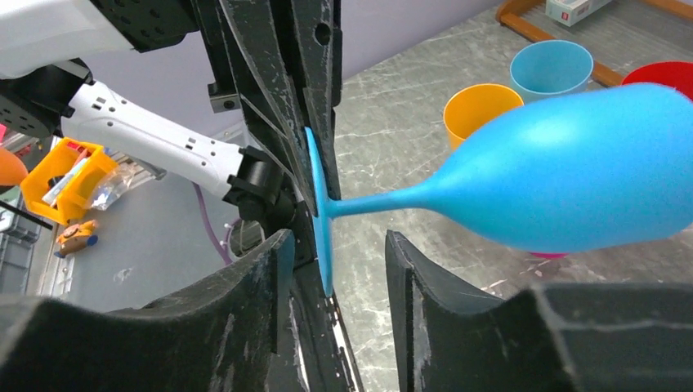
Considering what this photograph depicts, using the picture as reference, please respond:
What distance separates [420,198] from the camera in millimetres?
164

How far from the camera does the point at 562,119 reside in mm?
146

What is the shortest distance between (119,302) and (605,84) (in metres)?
0.878

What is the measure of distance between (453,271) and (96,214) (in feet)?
2.515

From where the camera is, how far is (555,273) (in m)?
0.430

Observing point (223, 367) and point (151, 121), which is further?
point (151, 121)

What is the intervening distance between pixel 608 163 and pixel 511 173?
0.034 metres

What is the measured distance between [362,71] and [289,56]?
0.611 meters

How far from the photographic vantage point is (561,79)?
425 millimetres

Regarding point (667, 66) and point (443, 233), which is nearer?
point (667, 66)

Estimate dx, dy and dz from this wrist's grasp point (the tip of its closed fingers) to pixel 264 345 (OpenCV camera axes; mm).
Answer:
(-21, 28, -41)

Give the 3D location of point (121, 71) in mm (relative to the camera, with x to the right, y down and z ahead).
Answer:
(-418, -222, 633)

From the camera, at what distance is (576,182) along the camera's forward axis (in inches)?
5.51

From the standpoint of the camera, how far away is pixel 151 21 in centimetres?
24.4

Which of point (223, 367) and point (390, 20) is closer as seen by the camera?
point (223, 367)

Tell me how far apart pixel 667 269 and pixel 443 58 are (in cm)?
48.9

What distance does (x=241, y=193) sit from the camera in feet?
1.567

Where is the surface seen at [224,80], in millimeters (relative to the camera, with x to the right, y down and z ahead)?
(-73, -65, 200)

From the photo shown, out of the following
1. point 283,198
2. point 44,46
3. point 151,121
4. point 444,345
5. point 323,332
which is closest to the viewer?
point 444,345

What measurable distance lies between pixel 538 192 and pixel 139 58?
70.3 cm

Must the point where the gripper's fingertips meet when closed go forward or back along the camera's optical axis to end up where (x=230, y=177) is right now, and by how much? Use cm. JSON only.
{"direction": "forward", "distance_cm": 31.5}

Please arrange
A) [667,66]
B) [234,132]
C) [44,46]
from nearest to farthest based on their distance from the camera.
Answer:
1. [44,46]
2. [667,66]
3. [234,132]

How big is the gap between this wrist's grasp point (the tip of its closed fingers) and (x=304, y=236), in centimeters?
42.4

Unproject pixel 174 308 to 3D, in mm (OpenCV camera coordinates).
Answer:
(-36, 23, 72)

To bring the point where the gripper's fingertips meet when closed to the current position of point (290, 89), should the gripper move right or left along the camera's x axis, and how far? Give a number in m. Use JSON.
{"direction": "left", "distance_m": 0.022}

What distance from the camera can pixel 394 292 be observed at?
4.97 inches

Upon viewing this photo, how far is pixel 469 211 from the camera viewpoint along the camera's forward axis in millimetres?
159
